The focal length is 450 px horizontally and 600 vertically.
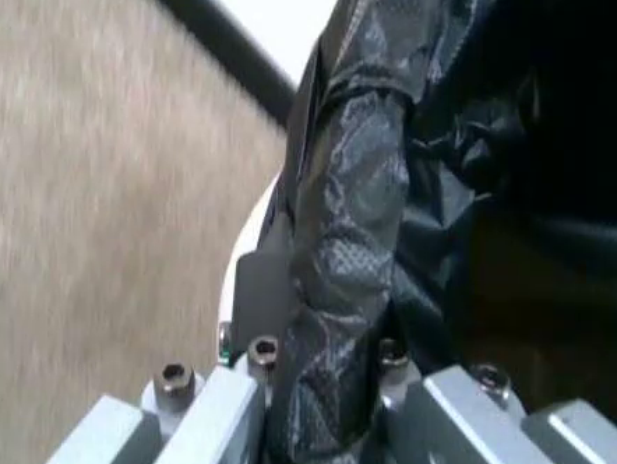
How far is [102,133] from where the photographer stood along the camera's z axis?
1.350 feet

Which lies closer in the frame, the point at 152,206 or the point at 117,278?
the point at 117,278

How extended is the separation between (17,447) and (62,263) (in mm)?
111

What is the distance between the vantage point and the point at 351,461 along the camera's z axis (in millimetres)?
88

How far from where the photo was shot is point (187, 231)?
0.450m

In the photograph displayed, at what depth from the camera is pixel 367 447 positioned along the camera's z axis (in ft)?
0.299

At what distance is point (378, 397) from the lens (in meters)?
0.094

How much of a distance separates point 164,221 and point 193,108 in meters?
0.119

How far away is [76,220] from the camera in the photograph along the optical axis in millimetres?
370

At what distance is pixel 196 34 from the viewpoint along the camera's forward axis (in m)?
0.521

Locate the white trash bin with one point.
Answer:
[250, 236]

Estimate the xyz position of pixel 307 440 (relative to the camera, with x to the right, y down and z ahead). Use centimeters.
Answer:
(0.0, 3.0, 8.8)

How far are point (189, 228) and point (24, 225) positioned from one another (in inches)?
6.06

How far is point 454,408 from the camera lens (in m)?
0.080

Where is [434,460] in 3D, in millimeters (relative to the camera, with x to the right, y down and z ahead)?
(23, 31, 84)

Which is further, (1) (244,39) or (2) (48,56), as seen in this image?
(1) (244,39)

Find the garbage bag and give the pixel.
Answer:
(353, 252)

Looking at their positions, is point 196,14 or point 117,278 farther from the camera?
point 196,14

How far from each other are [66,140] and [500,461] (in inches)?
15.96
